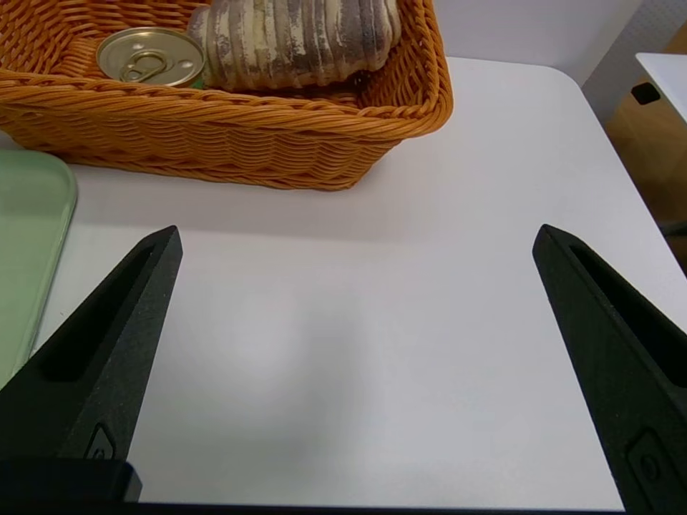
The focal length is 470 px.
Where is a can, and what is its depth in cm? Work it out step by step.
Position in the image: (149, 56)
Opposite edges: (97, 49), (206, 61)
Apparent span = sqrt((206 - 97)**2 + (61 - 49)**2) = 110 px
Physical span ~ 6.9 cm
Distance from the camera = focal length * physical span / apparent span = 470 * 6.9 / 110 = 29.5 cm
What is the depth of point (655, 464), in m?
0.08
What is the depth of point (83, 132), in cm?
26.7
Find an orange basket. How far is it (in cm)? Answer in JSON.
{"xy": [212, 135], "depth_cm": 26.0}
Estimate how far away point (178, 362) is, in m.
0.25
